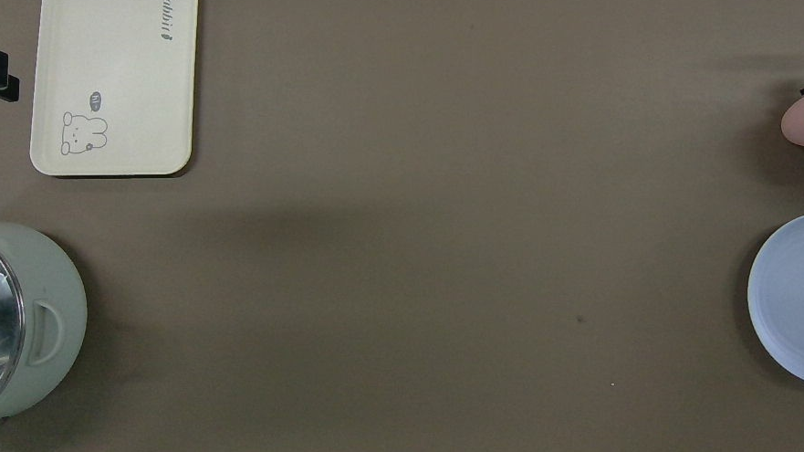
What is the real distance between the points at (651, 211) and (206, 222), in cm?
60.2
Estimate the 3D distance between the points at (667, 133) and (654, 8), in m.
0.179
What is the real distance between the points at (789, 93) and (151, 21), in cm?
89.5
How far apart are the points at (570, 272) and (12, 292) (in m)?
0.668
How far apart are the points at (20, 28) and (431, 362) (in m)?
0.740
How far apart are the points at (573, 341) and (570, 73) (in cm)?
36.5
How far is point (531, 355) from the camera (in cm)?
82.9
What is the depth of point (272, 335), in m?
0.835
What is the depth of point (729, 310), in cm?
83.8
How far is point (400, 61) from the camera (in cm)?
87.7
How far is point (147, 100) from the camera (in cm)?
86.0
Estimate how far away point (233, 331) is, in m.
0.834
